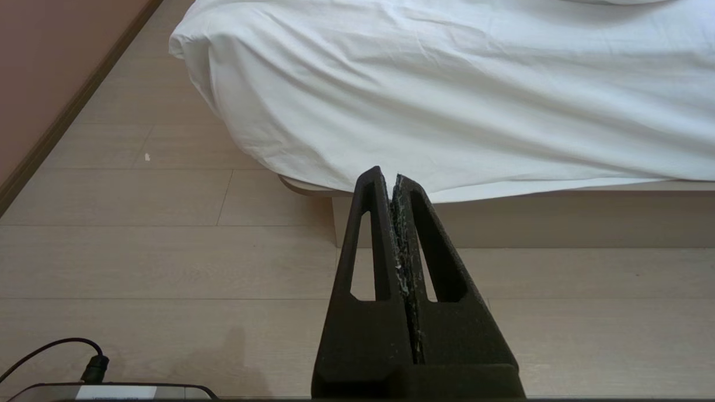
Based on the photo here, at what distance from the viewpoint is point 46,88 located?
3.628 feet

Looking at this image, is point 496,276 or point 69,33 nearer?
point 496,276

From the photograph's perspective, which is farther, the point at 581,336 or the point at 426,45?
the point at 581,336

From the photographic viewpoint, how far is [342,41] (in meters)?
0.48

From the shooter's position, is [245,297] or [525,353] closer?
[525,353]

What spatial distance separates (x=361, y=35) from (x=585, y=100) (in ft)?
1.02

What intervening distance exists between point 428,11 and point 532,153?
0.26 m

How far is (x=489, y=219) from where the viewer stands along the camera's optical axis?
0.80m

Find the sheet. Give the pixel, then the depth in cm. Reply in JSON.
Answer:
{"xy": [456, 90], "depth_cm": 50.7}

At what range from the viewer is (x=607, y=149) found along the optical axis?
0.56 m

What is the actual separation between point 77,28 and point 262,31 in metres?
1.11

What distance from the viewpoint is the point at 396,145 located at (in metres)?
0.56

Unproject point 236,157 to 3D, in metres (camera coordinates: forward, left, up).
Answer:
(1.087, 0.346, 0.125)

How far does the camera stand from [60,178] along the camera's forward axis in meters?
1.05

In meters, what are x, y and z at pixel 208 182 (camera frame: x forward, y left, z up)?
(1.030, 0.403, 0.050)

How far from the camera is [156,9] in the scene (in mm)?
1649

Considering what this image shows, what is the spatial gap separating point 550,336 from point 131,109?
1342mm

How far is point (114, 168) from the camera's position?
1.07m
